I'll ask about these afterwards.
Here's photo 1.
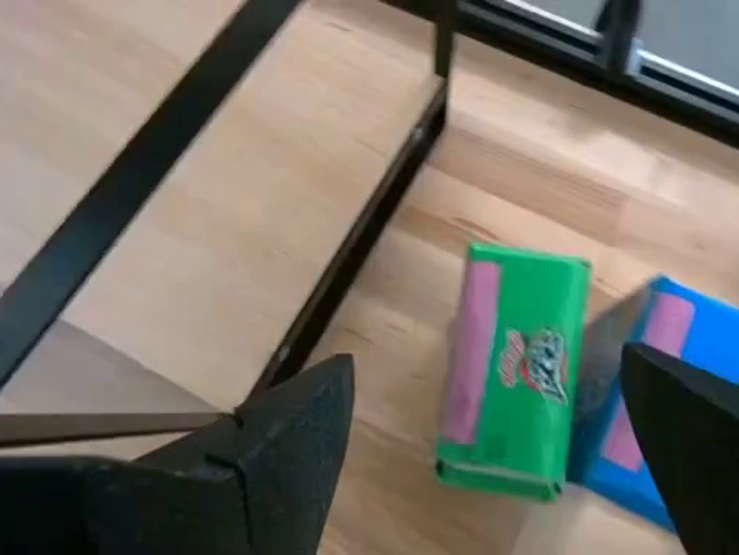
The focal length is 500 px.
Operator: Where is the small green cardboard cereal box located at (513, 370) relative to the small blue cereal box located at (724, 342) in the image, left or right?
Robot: left
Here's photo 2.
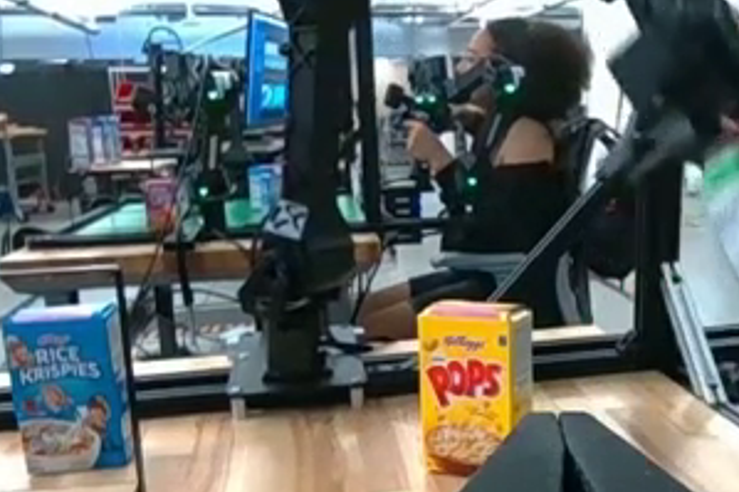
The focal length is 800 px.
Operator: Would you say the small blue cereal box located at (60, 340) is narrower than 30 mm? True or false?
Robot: False
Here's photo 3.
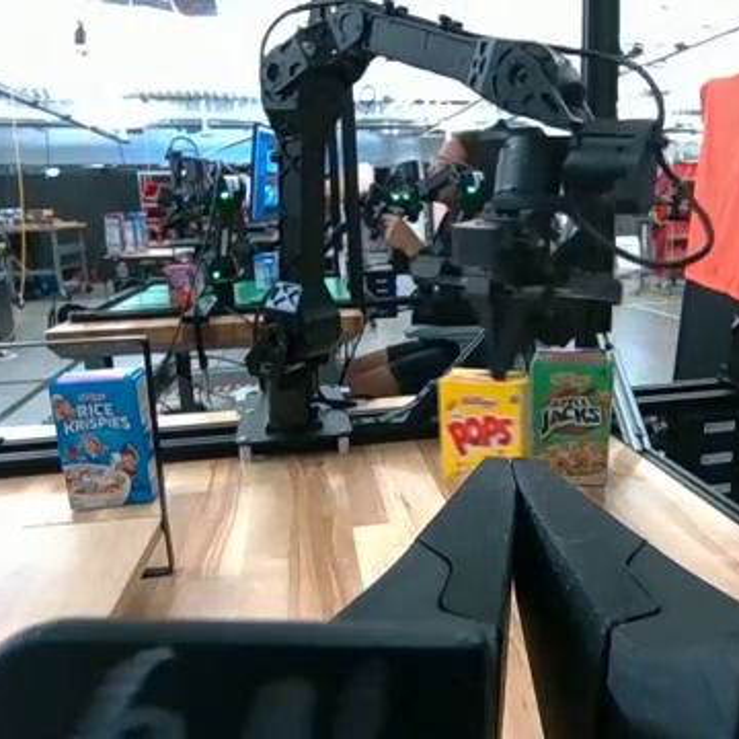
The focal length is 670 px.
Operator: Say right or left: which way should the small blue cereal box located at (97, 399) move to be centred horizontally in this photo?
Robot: right
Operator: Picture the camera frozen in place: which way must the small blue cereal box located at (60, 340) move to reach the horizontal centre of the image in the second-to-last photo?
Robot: right
